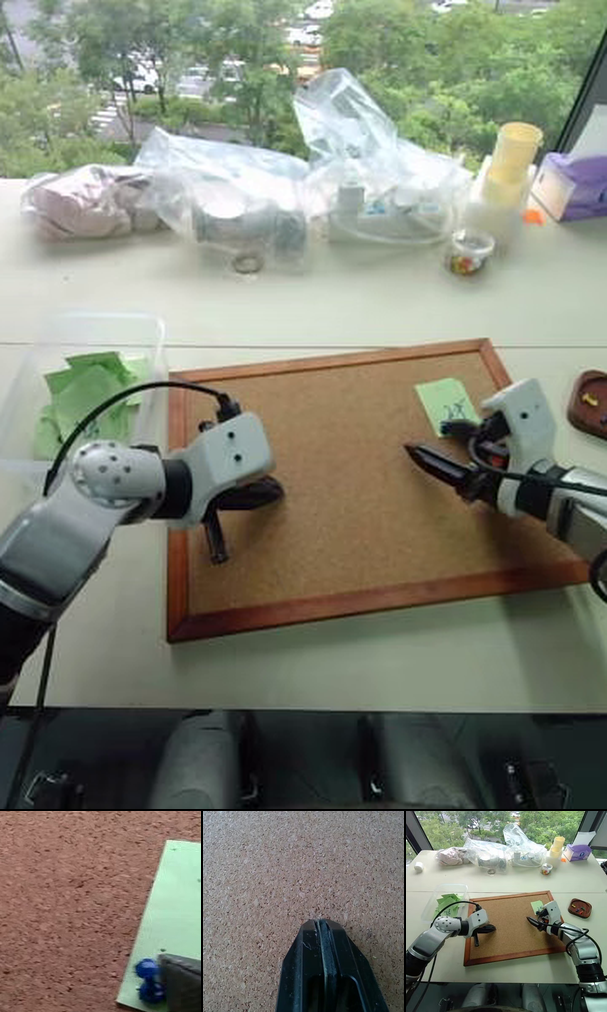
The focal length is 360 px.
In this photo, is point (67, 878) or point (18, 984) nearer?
point (18, 984)

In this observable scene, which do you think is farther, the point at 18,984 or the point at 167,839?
the point at 167,839

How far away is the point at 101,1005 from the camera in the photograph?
0.104 m

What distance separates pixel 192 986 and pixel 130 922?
0.132ft

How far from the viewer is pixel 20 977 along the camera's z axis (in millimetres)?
109

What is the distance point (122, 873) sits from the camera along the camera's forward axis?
139mm

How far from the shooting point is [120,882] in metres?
0.136

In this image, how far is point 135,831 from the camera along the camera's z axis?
155mm

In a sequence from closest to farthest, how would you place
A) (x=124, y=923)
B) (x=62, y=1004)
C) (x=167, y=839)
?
1. (x=62, y=1004)
2. (x=124, y=923)
3. (x=167, y=839)

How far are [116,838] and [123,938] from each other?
0.050 meters

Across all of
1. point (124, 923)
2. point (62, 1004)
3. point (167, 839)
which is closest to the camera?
point (62, 1004)

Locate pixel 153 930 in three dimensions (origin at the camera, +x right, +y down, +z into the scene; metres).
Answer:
(0.017, 0.006, 0.121)

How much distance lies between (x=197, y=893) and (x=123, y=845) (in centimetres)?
3.6

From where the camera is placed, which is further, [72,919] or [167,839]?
[167,839]

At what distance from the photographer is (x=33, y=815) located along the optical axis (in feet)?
0.539

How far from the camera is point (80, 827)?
158mm

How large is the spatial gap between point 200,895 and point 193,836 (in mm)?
33

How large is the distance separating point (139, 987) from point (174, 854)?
0.061 metres

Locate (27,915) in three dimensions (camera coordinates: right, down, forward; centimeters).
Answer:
(-2.6, 0.1, 12.6)

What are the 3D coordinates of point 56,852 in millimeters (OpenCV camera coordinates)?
(-18, -24, 147)

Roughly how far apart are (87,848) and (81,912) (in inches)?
1.33

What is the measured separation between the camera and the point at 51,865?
0.142 metres

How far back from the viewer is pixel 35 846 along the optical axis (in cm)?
15.0
